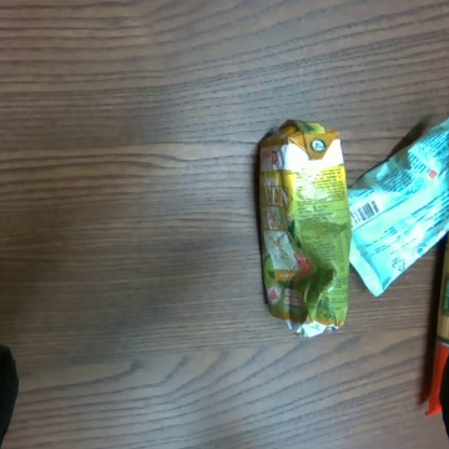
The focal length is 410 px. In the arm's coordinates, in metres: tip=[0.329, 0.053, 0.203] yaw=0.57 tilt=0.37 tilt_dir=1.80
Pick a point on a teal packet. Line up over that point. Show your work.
Teal packet: at (429, 191)
Spot straight below the gripper: (185, 239)
Error right in the picture ≈ 0.177 m
Error up in the picture ≈ 0.037 m
Picture right, in the arm's axes = (cos(yaw), sin(yaw)) = (cos(0.57), sin(0.57)) = (0.842, 0.540)
Picture up, in the arm's axes = (-sin(yaw), cos(yaw)) = (-0.540, 0.842)
Move = error right × picture right + error up × picture up = 0.177 × (0.842, 0.540) + 0.037 × (-0.540, 0.842) = (0.129, 0.127) m
Goal = tip + move = (0.329, 0.053) + (0.129, 0.127) = (0.458, 0.180) m
Length of the move = √(0.129² + 0.127²) = 0.181 m
Lined up to begin with (within 0.02 m)? 0.181 ≥ 0.02, so no
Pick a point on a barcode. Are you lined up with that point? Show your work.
Barcode: at (363, 213)
Spot straight below the gripper: (185, 239)
Error right in the picture ≈ 0.129 m
Error up in the picture ≈ 0.021 m
Picture right, in the arm's axes = (cos(yaw), sin(yaw)) = (cos(0.57), sin(0.57)) = (0.842, 0.540)
Picture up, in the arm's axes = (-sin(yaw), cos(yaw)) = (-0.540, 0.842)
Move = error right × picture right + error up × picture up = 0.129 × (0.842, 0.540) + 0.021 × (-0.540, 0.842) = (0.097, 0.087) m
Goal = tip + move = (0.329, 0.053) + (0.097, 0.087) = (0.426, 0.140) m
Length of the move = √(0.097² + 0.087²) = 0.130 m
Lined up (within 0.02 m)? 0.130 ≥ 0.02, so no
